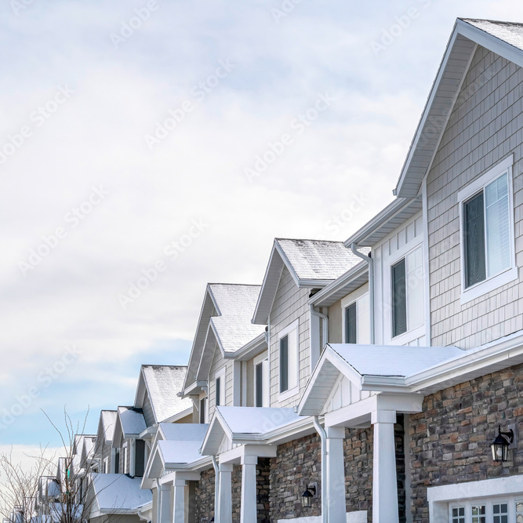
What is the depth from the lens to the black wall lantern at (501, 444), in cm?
932.0
